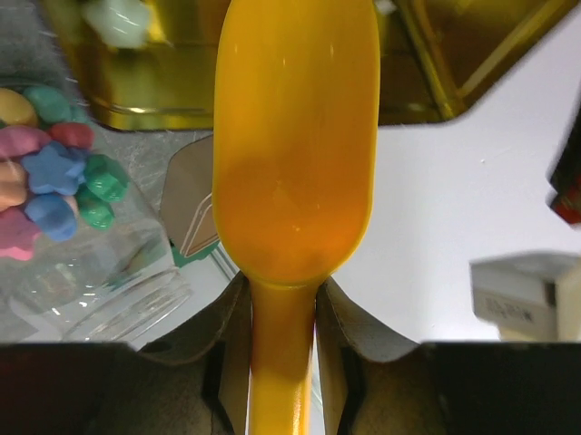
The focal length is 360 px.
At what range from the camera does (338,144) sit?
0.11m

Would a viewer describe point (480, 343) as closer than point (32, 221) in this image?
Yes

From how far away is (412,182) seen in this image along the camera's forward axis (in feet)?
1.90

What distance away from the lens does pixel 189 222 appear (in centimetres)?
37.8

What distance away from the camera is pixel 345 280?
2.352 ft

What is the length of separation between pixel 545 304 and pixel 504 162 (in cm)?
44.5

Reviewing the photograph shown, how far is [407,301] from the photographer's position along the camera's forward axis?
65.8 centimetres

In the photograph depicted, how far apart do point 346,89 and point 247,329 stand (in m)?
0.07

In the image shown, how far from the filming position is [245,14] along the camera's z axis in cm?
9.7

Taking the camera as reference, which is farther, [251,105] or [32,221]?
[32,221]

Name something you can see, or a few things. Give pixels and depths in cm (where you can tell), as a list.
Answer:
- candies [45, 173]: 14.8 cm
- glass jar [101, 282]
- yellow scoop [295, 136]: 10.6 cm

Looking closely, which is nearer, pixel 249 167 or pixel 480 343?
pixel 480 343

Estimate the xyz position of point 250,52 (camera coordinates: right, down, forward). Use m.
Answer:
(-0.011, -0.047, 0.099)

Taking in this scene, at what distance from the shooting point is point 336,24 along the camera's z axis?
9.9 cm

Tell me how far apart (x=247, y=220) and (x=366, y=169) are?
41 mm

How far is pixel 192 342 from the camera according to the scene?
0.07 m

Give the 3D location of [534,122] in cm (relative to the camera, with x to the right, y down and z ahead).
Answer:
(32.5, -12.7, 46.6)

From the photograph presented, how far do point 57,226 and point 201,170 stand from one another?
0.18 m
